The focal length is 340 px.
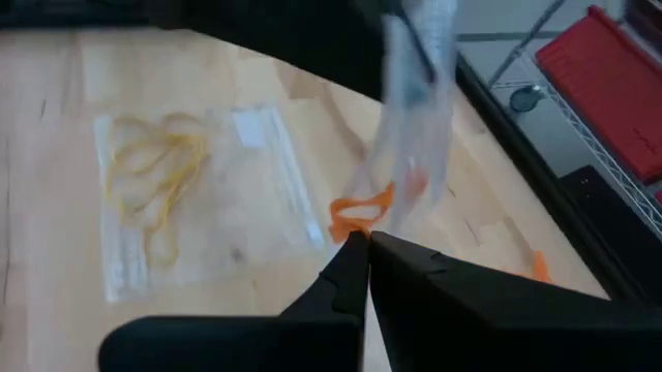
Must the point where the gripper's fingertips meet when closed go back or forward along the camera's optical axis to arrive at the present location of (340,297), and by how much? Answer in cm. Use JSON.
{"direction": "back", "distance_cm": 4.6}

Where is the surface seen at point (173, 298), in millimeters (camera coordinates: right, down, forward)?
(-109, 75, 228)

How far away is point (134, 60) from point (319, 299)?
0.35 metres

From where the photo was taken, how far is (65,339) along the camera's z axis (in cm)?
20.2

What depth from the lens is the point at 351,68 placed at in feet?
0.32

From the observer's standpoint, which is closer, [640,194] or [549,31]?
[640,194]

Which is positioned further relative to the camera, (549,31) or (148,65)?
(549,31)

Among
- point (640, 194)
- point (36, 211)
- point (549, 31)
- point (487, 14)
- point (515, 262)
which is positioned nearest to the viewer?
point (36, 211)

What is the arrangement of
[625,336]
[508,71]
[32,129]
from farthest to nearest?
[508,71], [32,129], [625,336]

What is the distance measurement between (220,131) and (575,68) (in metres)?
1.22

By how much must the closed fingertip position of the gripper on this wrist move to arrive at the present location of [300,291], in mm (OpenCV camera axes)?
(-35, 59, 142)

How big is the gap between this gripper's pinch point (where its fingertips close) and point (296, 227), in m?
0.17

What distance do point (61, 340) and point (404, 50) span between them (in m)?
0.25

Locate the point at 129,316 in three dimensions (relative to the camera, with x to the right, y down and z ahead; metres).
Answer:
(-0.132, 0.084, 0.216)

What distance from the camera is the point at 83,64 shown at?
0.30m

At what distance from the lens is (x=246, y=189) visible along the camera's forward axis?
0.28 metres

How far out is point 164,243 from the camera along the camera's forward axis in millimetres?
244

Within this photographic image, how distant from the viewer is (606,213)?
594mm

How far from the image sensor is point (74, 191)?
24.7 cm

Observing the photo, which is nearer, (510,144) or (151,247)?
(151,247)

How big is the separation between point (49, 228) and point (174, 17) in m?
0.22

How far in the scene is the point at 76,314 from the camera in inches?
8.25

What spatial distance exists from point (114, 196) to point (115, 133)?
0.06 meters

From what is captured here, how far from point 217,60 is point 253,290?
241 mm

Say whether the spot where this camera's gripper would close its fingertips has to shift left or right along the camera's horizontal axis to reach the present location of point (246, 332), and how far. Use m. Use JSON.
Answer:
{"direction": "left", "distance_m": 0.019}

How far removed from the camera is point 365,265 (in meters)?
0.08

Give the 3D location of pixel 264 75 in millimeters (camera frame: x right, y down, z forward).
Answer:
(-72, -119, 354)
